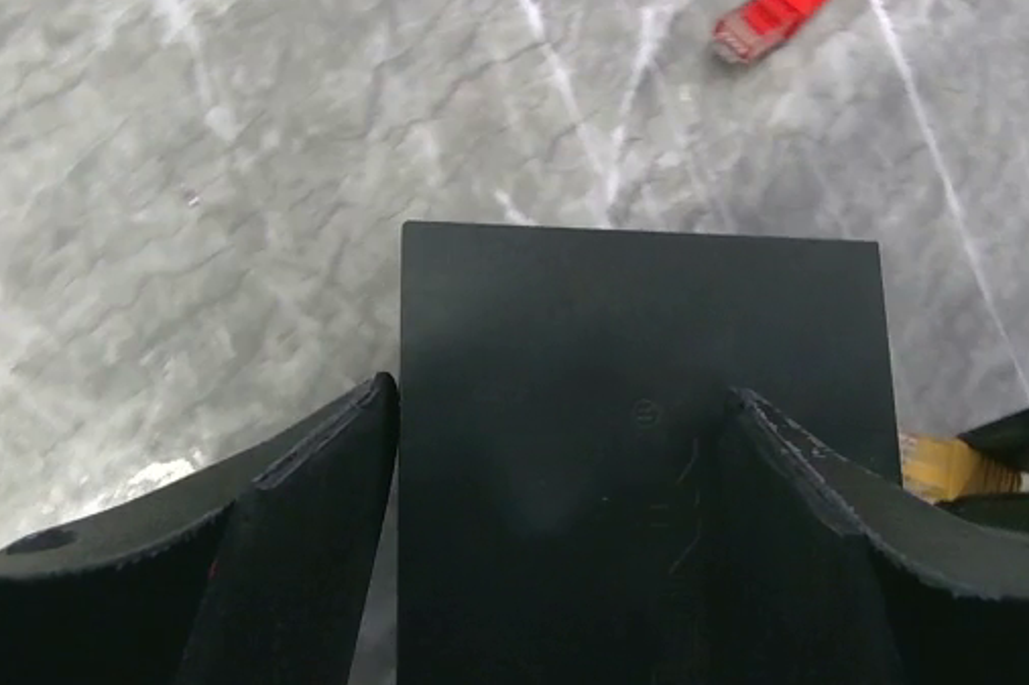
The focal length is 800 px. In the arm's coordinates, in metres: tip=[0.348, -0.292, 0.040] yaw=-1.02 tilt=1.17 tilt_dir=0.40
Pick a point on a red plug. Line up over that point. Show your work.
Red plug: at (759, 27)
Spot straight below the gripper: (559, 402)
Error right in the picture ≈ 0.055 m
Error up in the picture ≈ 0.101 m
Picture right, in the arm's axes = (cos(yaw), sin(yaw)) = (cos(-1.02), sin(-1.02)) = (0.523, -0.852)
Picture up, in the arm's axes = (-sin(yaw), cos(yaw)) = (0.852, 0.523)
Move = error right × picture right + error up × picture up = 0.055 × (0.523, -0.852) + 0.101 × (0.852, 0.523) = (0.115, 0.006) m
New position = tip + move = (0.348, -0.292) + (0.115, 0.006) = (0.463, -0.286) m
Length of the move = √(0.115² + 0.006²) = 0.115 m
Lined up before moving (within 0.02 m)? 0.115 ≥ 0.02, so no
